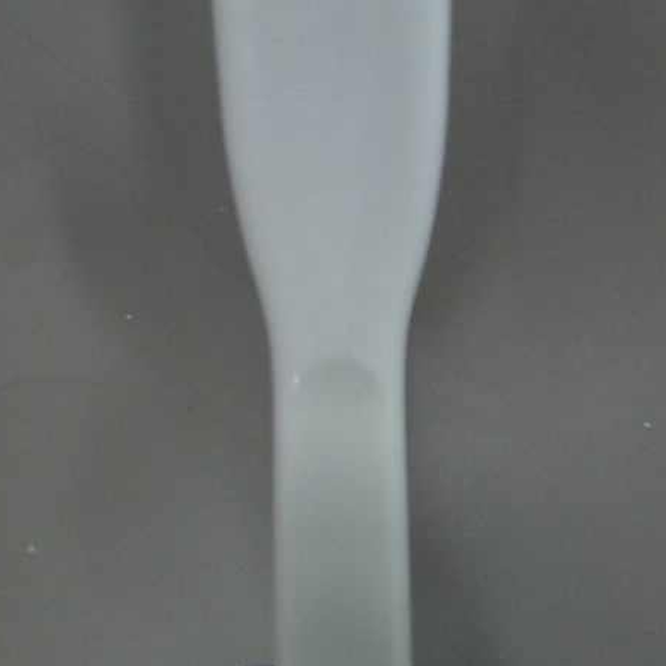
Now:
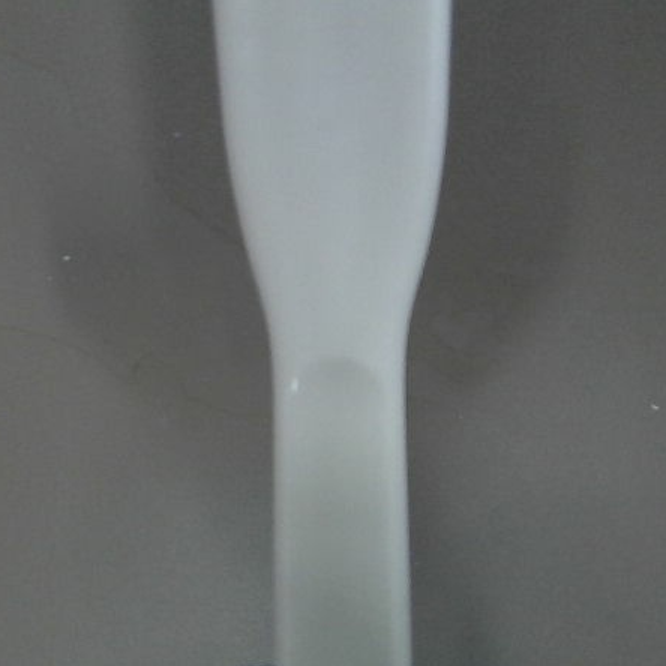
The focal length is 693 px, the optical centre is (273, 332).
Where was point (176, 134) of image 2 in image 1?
[220, 208]
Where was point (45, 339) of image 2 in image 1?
[111, 387]
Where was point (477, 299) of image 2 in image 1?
[487, 337]
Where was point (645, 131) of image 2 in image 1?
[624, 188]
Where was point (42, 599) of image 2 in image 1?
[110, 617]
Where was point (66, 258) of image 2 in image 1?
[128, 316]
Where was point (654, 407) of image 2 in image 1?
[648, 424]
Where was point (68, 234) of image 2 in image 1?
[129, 296]
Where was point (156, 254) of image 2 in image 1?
[206, 309]
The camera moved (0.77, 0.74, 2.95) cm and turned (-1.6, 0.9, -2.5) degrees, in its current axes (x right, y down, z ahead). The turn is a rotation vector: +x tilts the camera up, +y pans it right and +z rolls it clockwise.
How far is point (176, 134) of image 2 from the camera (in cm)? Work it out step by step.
Match in image 1: (220, 208)
Lens distortion: small
Without the rotation = (220, 208) rotated by (1.6, -0.9, 2.5) degrees = (215, 185)
Shift in y = 185 - 134 = 51 px
Pixels from centre = 185 - 332 = -147 px
Depth = (focal length * move down - pixels from centre * move ahead) / shift = (693 * 0.74 - (-147) * 2.95) / 51 = (512.82 - (-433.65)) / 51 = 946.47 / 51 = 18.6 cm
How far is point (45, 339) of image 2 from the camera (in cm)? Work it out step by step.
Match in image 1: (111, 387)
Lens distortion: small
Without the rotation = (111, 387) rotated by (1.6, -0.9, 2.5) degrees = (98, 360)
Shift in x = 98 - 45 = 53 px
Pixels from centre = 98 - 273 = -175 px
Depth = (focal length * move right - pixels from centre * move ahead) / shift = (693 * 0.77 - (-175) * 2.95) / 53 = (533.61 - (-516.25)) / 53 = 1049.86 / 53 = 19.8 cm
